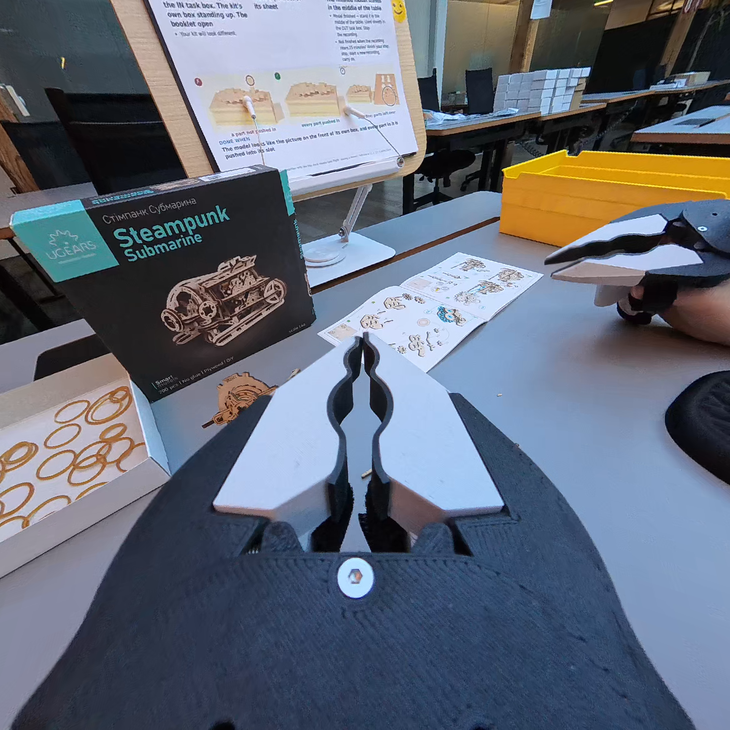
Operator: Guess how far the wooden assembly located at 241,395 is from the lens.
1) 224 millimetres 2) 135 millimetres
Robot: 1
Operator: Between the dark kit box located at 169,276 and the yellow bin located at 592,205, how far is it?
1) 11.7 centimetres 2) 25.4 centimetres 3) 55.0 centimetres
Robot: 3
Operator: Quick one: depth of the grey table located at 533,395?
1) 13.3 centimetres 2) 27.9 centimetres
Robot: 2
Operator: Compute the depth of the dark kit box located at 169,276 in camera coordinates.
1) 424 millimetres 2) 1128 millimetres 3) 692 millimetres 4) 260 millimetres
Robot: 4
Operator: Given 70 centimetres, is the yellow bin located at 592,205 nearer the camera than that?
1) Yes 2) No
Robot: 1
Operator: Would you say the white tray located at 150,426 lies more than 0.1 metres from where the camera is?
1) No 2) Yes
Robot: 2
